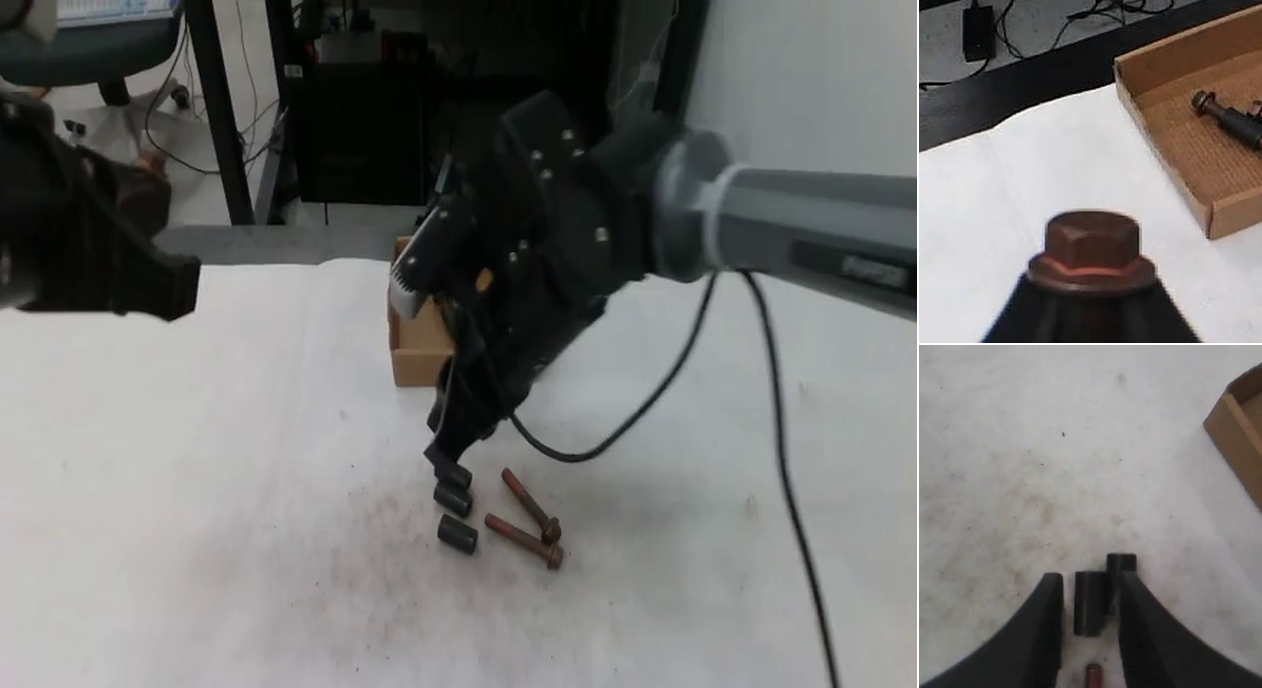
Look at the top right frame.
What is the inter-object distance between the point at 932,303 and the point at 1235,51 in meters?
0.30

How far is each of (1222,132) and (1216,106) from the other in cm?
2.0

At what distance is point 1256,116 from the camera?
517mm

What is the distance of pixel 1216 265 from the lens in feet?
1.50

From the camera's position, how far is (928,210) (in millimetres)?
503

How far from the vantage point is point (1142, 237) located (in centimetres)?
47.5

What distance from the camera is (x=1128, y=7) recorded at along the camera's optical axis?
5.674 feet

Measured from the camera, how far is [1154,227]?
1.571 feet

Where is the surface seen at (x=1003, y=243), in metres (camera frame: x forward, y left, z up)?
(0.481, 0.058, -0.048)

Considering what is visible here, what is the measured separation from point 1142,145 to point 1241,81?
0.327 ft

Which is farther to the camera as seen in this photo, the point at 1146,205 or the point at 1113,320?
the point at 1146,205

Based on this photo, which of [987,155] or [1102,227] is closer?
[1102,227]

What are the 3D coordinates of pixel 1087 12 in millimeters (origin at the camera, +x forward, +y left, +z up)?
(1726, 7, 390)

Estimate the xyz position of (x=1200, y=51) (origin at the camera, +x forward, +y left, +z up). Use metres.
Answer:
(0.554, -0.086, 0.094)

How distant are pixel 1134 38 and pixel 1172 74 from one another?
0.211 ft

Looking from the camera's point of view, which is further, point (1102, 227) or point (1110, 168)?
point (1110, 168)

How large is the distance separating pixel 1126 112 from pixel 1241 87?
0.299 ft

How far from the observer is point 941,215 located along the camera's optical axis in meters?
0.50

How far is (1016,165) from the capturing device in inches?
20.51

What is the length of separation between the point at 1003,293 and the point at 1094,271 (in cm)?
36.0

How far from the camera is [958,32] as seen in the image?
1696mm
